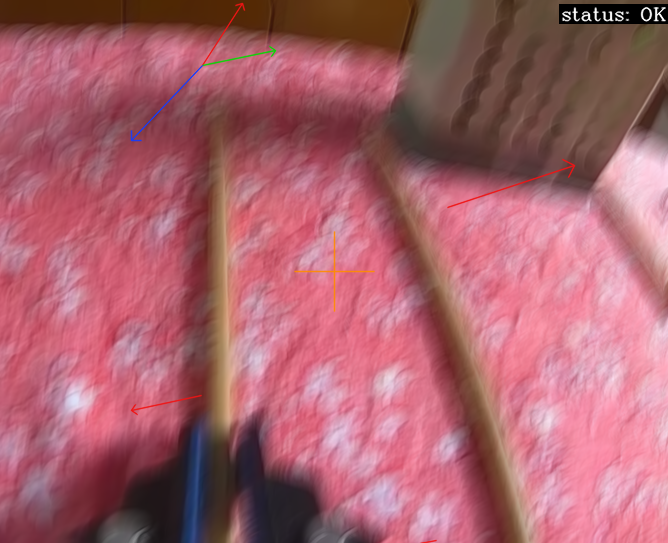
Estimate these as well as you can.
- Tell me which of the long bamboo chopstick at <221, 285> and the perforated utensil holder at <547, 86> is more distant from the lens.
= perforated utensil holder
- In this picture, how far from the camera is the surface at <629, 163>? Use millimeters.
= 345
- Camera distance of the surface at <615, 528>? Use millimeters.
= 131
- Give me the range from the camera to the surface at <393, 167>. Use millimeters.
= 218
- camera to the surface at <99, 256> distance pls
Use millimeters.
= 151
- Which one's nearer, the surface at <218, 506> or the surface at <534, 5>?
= surface at <218, 506>
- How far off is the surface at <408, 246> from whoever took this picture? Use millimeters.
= 194
